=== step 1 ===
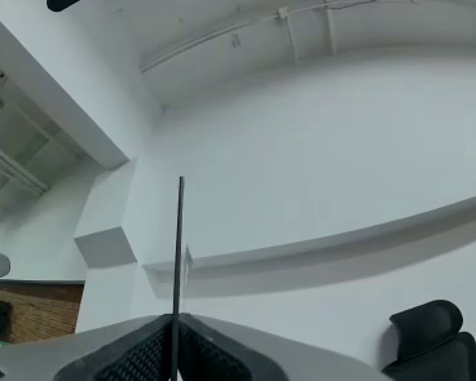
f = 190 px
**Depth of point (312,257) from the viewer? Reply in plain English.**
From the viewpoint of this photo, point (312,257) is 0.877 metres away.

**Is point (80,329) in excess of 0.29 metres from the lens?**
Yes.

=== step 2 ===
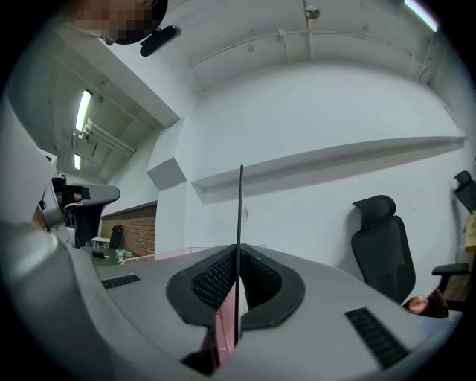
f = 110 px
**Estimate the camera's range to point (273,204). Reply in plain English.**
The distance from the camera to point (273,204) is 0.726 metres.

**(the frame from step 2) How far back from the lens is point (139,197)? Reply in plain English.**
In camera coordinates, point (139,197) has a depth of 1.254 metres.

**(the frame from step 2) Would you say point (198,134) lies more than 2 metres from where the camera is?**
No.

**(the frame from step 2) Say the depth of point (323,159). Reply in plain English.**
Point (323,159) is at a depth of 0.654 metres.

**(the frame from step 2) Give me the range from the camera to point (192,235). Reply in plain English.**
Looking through the camera, point (192,235) is about 0.743 metres away.

